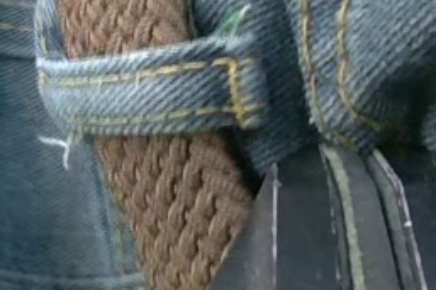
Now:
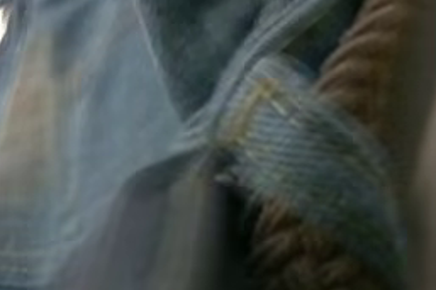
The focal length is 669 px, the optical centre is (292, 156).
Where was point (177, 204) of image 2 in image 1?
moved
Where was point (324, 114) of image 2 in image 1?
moved
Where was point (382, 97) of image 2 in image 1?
moved
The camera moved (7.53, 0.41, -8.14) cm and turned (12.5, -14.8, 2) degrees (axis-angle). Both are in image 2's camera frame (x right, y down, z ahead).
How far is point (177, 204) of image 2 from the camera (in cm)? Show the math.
Match in image 1: it moved, so can't triangulate
Estimated depth ≈ 7.4 cm
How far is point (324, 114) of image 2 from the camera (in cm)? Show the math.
Match in image 1: it moved, so can't triangulate
Estimated depth ≈ 8.2 cm
